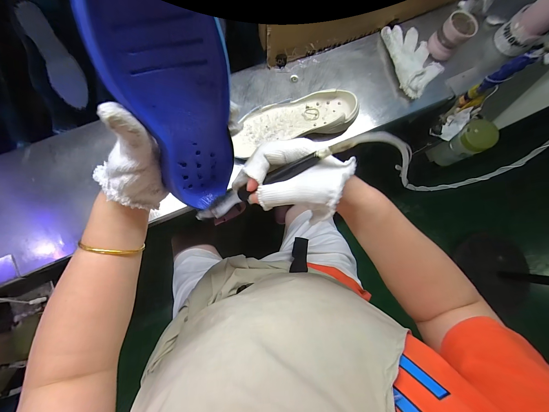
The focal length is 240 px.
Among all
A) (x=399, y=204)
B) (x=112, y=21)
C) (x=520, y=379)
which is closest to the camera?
(x=112, y=21)

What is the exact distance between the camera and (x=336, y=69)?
54.7 cm

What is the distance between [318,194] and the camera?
0.227 meters

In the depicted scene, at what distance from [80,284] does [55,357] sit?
0.209ft

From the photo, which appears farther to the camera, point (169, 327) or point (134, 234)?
point (169, 327)

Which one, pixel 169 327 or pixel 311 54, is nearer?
pixel 169 327

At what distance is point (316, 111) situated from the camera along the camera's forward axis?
1.633ft

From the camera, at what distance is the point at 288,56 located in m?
0.519

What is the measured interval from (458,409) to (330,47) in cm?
63.2

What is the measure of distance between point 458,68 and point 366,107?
0.249 metres

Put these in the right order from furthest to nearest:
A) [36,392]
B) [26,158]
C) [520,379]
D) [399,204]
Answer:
[399,204], [26,158], [36,392], [520,379]

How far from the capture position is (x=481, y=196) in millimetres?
1271

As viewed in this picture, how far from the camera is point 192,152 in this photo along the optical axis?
0.244 metres

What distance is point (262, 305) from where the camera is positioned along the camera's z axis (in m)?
0.242

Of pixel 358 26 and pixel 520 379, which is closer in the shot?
pixel 520 379

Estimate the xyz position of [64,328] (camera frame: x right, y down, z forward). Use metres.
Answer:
(-0.199, 0.116, 0.224)

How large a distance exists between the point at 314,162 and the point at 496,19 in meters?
0.732

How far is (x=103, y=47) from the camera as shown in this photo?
145 mm

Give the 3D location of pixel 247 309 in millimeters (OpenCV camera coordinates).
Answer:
(-27, 105, 239)

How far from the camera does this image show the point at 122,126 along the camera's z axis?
0.556ft

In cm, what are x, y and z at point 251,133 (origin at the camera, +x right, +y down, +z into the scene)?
(-4.8, -15.0, 48.7)

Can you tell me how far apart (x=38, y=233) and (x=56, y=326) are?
0.350 m

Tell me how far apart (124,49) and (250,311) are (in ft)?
0.770
